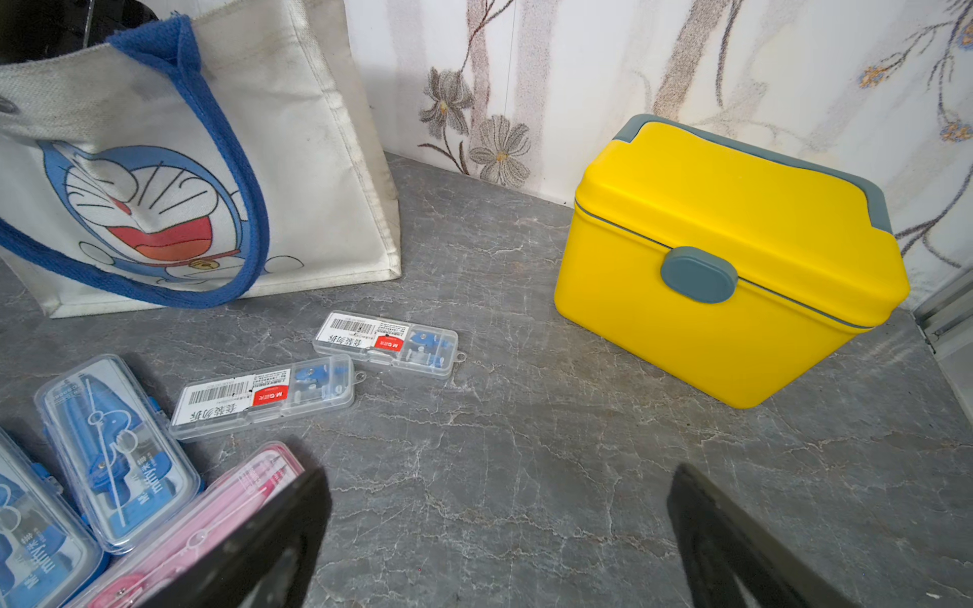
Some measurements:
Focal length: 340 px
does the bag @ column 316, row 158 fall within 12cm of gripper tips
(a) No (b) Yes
a

